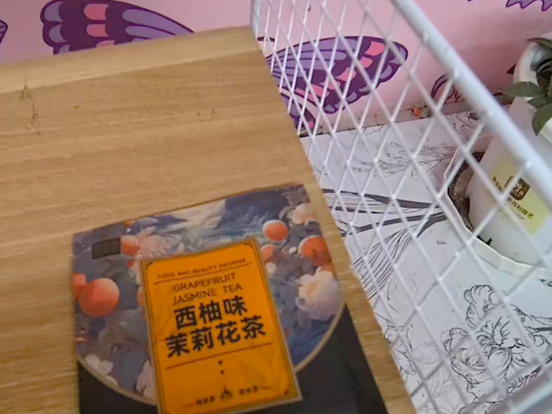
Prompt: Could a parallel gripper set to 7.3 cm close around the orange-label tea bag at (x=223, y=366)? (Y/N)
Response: Y

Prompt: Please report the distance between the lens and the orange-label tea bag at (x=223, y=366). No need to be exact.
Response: roughly 0.13 m

